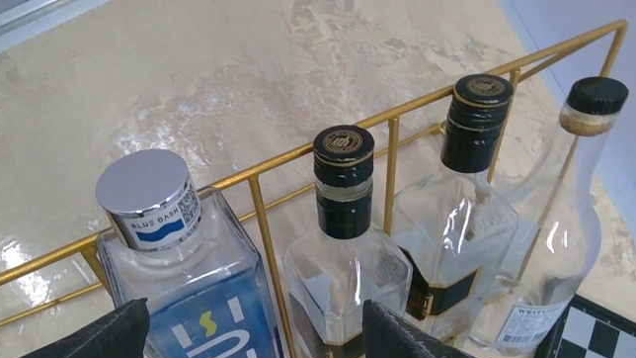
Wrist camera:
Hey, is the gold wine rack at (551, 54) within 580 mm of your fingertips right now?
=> Yes.
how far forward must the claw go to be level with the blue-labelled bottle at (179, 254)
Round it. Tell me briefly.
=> The gripper's remaining advance to be level with the blue-labelled bottle at (179, 254) is 2 cm.
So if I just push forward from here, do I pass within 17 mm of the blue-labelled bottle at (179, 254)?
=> No.
